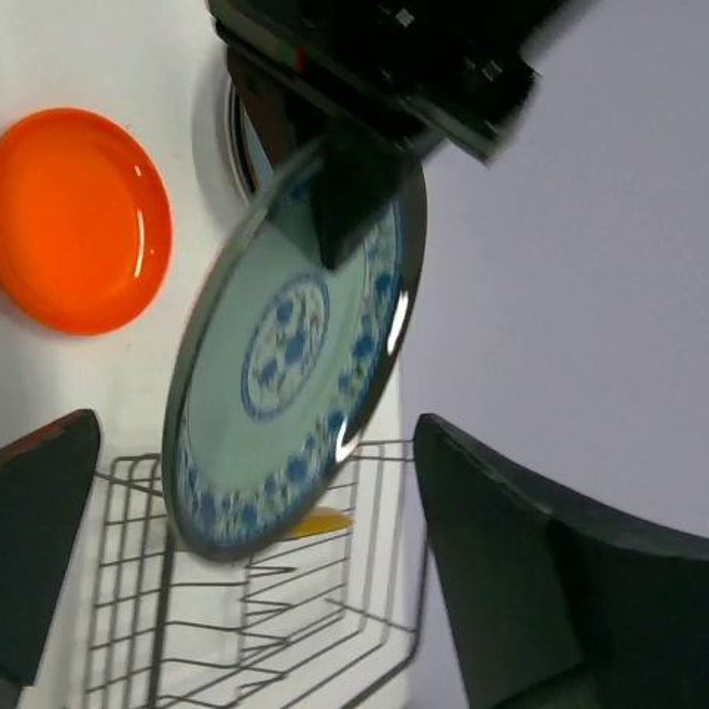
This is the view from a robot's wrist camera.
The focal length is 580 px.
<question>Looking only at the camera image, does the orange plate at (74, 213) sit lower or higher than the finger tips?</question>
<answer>The orange plate at (74, 213) is higher in the camera image.</answer>
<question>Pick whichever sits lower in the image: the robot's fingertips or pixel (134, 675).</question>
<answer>Pixel (134, 675) is lower in the image.</answer>
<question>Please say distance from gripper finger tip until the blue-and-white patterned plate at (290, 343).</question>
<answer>About 6.7 cm straight-line.</answer>
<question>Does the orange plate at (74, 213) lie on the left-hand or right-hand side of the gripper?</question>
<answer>Looks like left.</answer>
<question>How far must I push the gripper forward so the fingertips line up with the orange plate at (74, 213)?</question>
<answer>Looks like 24.6 cm.</answer>
